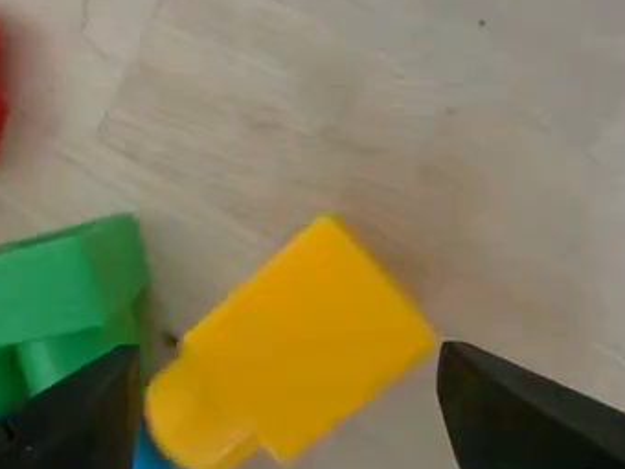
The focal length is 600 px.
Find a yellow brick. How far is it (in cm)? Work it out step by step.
Location: (282, 348)
Edge pixels: (175, 462), (386, 273)
Size in the image = √((386 - 175)² + (462 - 273)²) = 283 px
Physical size ≈ 6.0 cm
Distance = focal length × physical size / size in the image = 600 × 6.0 / 283 = 12.7 cm
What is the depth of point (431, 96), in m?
0.133
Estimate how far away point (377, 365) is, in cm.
11.5
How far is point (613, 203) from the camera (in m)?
0.129
